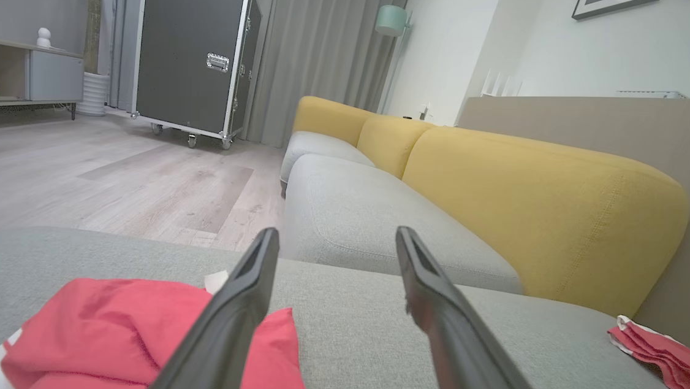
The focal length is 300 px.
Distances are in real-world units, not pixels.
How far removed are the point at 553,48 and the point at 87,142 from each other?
2.78 metres

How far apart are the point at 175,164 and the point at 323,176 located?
1.26m

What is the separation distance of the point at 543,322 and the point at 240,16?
2.53 meters

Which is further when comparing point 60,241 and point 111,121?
point 111,121

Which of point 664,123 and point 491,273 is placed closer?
point 491,273

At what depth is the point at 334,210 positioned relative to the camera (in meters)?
0.77

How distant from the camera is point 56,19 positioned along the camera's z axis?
2185 mm

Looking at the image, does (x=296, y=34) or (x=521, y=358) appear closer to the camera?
(x=521, y=358)

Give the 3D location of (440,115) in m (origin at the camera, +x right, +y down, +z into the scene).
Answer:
(0.656, -0.546, 2.118)

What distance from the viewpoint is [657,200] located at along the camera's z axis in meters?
0.67

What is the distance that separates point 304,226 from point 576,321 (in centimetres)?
55.5

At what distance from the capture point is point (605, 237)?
2.224 feet

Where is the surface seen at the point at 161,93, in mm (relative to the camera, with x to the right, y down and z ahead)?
(-1382, -762, 2229)

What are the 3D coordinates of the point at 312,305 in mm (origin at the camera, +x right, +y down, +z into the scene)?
(-36, 125, 328)

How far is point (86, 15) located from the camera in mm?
2494

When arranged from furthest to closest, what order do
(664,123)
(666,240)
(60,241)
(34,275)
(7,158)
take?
(7,158) > (664,123) > (666,240) > (60,241) > (34,275)

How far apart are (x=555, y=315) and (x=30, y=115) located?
313.6 cm

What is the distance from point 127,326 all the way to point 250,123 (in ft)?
11.44

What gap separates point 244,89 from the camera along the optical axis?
2.80m

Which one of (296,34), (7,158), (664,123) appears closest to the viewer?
(664,123)

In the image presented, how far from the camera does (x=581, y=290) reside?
27.90 inches

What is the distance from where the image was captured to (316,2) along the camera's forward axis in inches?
127.17

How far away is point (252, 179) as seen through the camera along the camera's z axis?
2.02 meters
